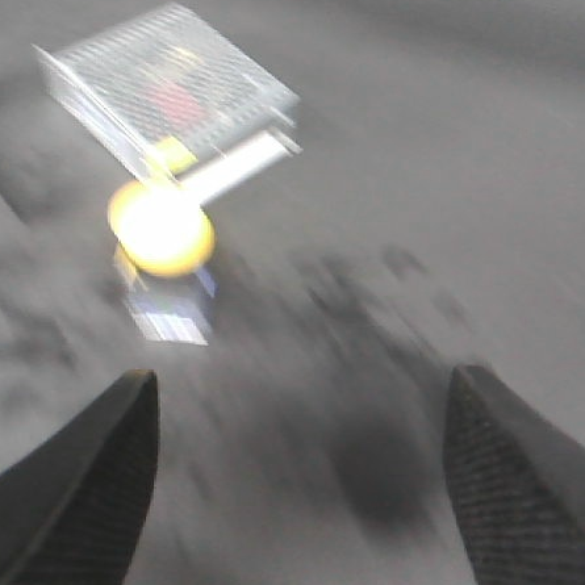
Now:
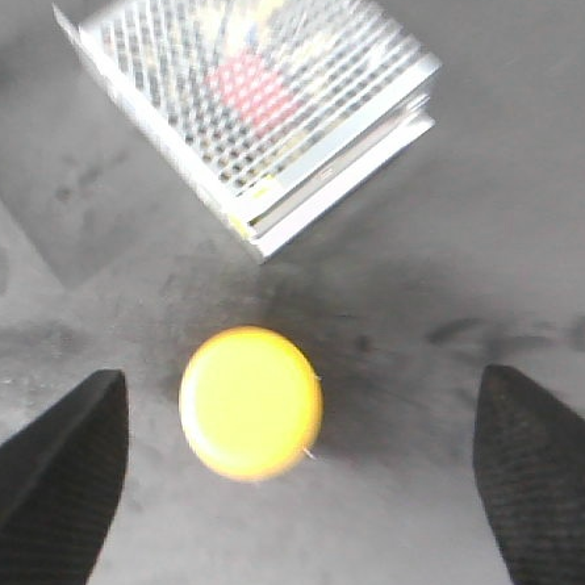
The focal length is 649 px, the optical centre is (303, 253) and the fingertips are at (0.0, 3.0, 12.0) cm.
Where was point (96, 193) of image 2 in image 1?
[54, 171]
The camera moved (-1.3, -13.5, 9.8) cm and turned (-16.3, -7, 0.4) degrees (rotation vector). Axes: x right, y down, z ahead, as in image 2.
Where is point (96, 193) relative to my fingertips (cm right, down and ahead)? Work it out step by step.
In image 1: (54, 171)
Lens distortion: small
Without the rotation = (54, 171) rotated by (16.3, 7, -0.4) degrees = (125, -20)
Parallax in y = -20 - 193 = -213 px
Pixels from centre = -20 - 253 = -273 px
Depth = (focal length * move down - pixels from centre * move ahead) / parallax = (649 * (-13.5) - (-273) * 9.8) / (-213) = (-8761.5 - (-2675.4)) / (-213) = -6086.1 / (-213) = 28.6 cm
Right of the camera = (x - centre x) * depth / focal length = (96 - 303) * 28.6 / 649 = -9.1 cm
Down from the camera = (y - centre y) * depth / focal length = (193 - 253) * 28.6 / 649 = -2.6 cm
From the fingertips = (right, down, depth) - fingertips = (-9.1, -2.6, 28.6) - (0.0, 3.0, 12.0) = (-9.1, -5.6, 16.6) cm
Would closing now pinch that exact spot? no
